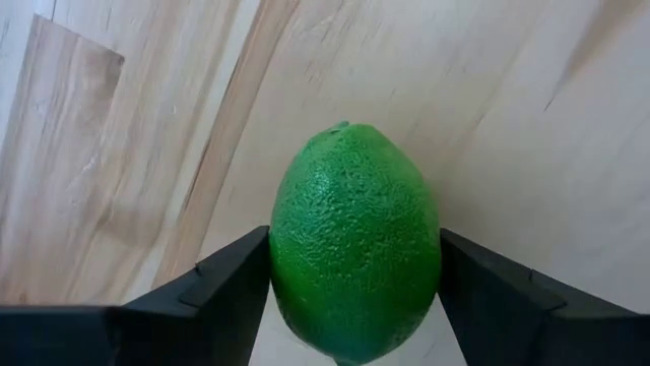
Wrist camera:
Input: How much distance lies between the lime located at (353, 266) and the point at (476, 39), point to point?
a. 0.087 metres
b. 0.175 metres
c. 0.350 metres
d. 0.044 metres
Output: a.
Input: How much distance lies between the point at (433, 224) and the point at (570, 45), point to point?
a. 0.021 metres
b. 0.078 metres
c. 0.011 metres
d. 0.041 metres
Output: b.
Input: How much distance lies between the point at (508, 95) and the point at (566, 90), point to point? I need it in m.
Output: 0.018 metres
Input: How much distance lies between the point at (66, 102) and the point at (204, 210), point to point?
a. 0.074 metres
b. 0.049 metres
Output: a.
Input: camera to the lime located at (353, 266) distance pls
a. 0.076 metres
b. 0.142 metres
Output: a.
